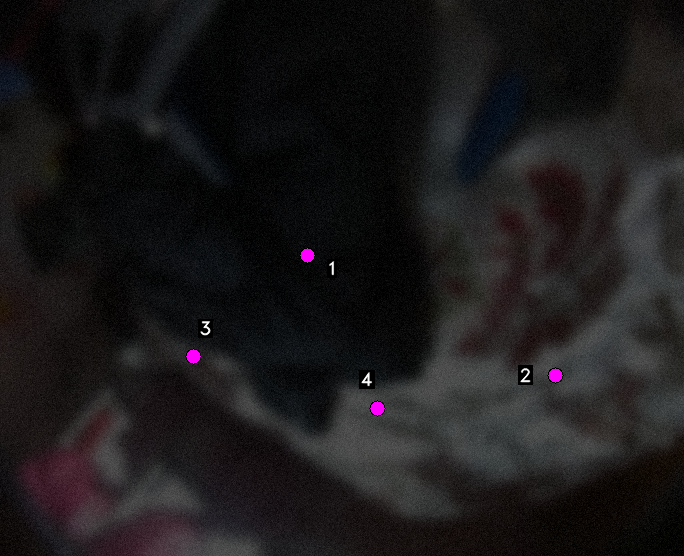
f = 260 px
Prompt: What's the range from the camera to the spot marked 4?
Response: Roughly 10.3 in from the viewpoint.

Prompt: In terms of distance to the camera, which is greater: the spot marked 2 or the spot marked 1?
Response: It's the spot marked 2.

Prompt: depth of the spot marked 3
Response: 19.2 in or so.

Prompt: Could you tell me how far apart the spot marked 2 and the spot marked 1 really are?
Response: About 8.9 in, straight-line.

